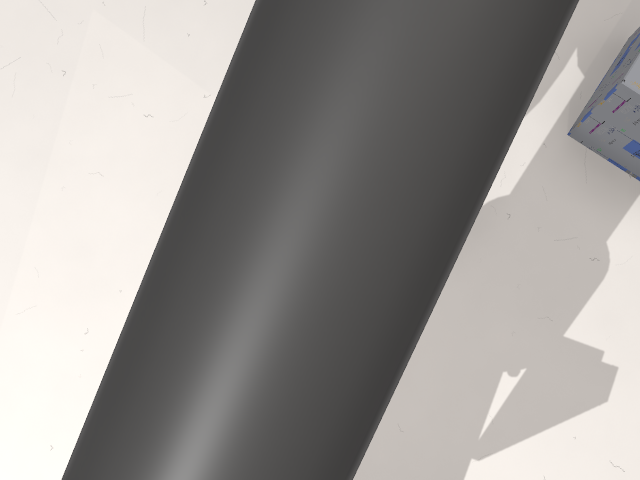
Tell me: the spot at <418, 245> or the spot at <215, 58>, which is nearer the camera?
the spot at <418, 245>
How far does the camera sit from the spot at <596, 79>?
790 mm
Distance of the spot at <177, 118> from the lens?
778 mm
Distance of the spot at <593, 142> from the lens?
768 mm
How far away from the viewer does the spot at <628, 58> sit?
706 mm
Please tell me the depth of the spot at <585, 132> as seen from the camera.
760 mm
